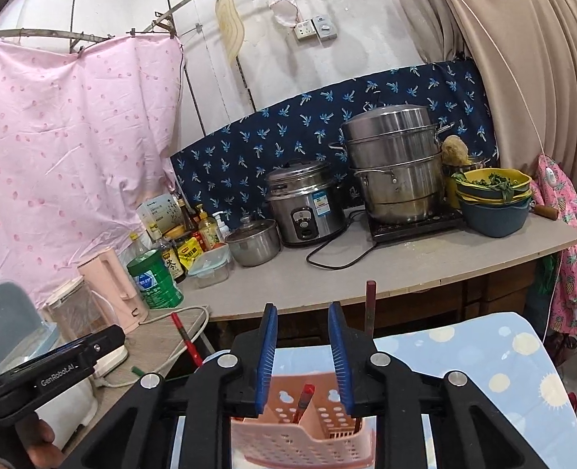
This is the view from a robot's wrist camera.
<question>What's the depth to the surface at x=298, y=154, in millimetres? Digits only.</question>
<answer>1013</answer>
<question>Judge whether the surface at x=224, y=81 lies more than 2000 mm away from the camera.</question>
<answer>nope</answer>
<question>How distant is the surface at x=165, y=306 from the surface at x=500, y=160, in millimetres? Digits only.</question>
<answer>1283</answer>
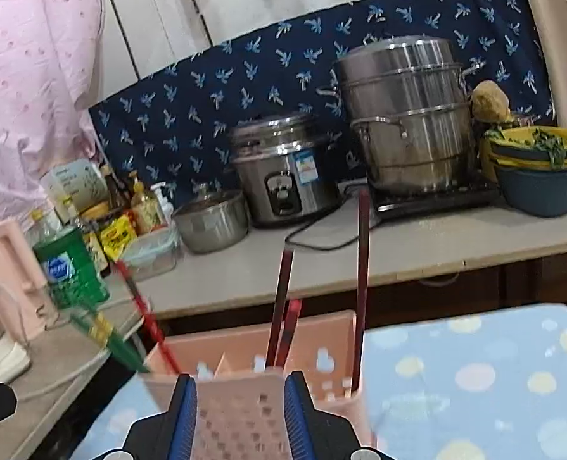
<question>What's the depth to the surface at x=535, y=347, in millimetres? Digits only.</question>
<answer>381</answer>
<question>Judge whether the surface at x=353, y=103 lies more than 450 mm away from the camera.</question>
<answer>yep</answer>
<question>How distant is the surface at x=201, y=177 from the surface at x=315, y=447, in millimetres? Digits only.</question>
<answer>1241</answer>
